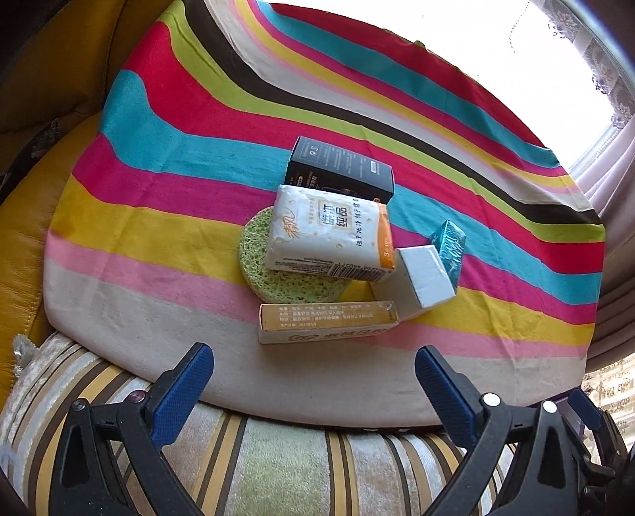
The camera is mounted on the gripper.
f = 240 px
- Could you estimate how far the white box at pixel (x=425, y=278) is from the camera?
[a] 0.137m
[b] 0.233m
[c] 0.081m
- a
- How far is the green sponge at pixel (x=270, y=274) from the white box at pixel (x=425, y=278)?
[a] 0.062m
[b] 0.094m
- b
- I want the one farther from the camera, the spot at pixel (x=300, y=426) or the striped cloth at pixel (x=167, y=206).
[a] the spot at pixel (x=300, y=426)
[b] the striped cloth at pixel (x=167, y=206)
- b
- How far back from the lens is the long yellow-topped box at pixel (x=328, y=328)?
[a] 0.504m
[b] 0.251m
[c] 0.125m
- c
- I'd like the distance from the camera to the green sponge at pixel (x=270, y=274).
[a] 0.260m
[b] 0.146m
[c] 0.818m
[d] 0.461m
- b
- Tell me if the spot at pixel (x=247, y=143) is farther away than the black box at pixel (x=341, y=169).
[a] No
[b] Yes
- b
